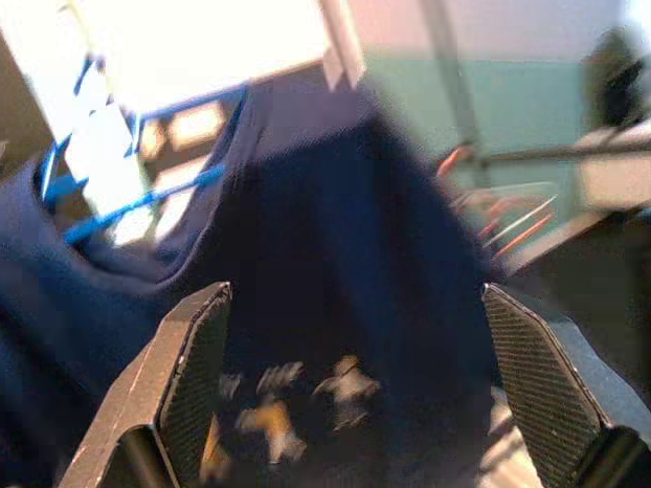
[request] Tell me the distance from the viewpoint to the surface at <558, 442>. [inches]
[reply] 3.1 inches.
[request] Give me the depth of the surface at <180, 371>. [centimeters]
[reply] 7.7 centimeters.
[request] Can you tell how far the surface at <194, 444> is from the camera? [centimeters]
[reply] 8.1 centimeters.
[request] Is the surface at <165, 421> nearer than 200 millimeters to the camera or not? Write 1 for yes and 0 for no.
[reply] 1
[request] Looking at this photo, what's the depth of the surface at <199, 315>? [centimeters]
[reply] 8.9 centimeters.
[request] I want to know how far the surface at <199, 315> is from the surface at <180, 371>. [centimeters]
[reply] 1.4 centimeters.
